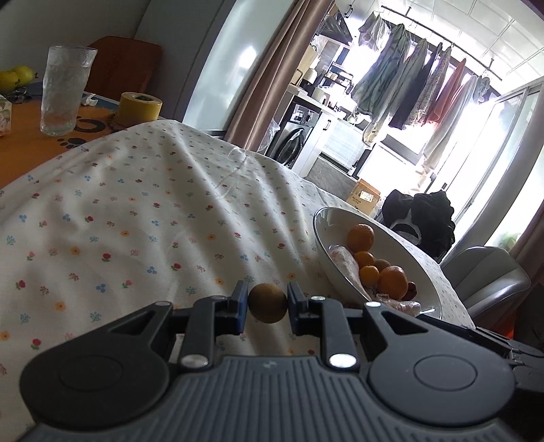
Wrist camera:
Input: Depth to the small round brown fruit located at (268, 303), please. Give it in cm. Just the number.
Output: 12.9
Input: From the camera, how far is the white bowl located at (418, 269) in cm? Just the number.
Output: 32.0
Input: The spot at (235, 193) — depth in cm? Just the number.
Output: 32.4
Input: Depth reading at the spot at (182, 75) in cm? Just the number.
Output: 77.2
